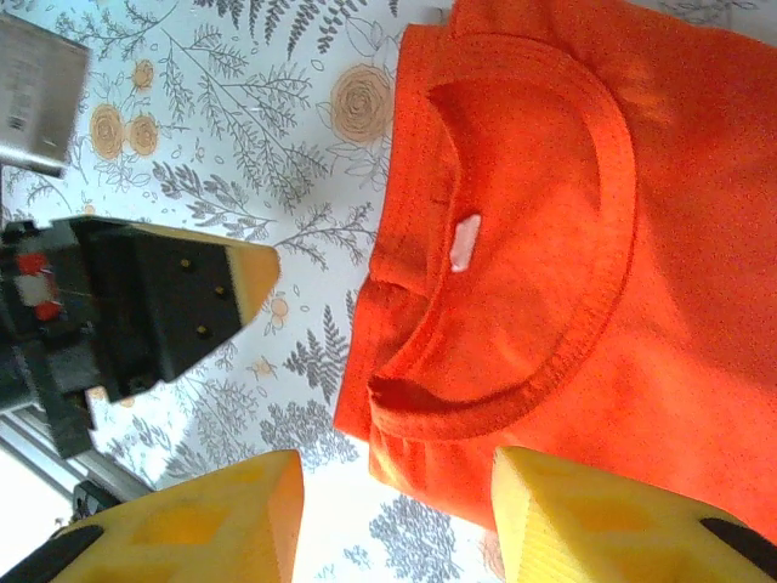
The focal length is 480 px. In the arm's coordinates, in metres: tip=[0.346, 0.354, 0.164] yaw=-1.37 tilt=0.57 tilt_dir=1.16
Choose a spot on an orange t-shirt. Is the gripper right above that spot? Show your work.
Orange t-shirt: at (602, 337)
Going straight down, the gripper lands at: (533, 337)
Gap right in the image ≈ 0.028 m
Gap up in the image ≈ 0.004 m
Image right, in the arm's axes = (cos(yaw), sin(yaw)) = (cos(-1.37), sin(-1.37)) = (0.199, -0.980)
Image up, in the arm's axes = (-sin(yaw), cos(yaw)) = (0.980, 0.199)
Move = gap right · image right + gap up · image up = 0.028 · (0.199, -0.980) + 0.004 · (0.980, 0.199) = (0.009, -0.027) m
Target = tip + move = (0.346, 0.354) + (0.009, -0.027) = (0.355, 0.327) m
Distance to move = √(0.009² + (-0.027)²) = 0.028 m
Lined up (within 0.02 m)? 0.028 ≥ 0.02, so no
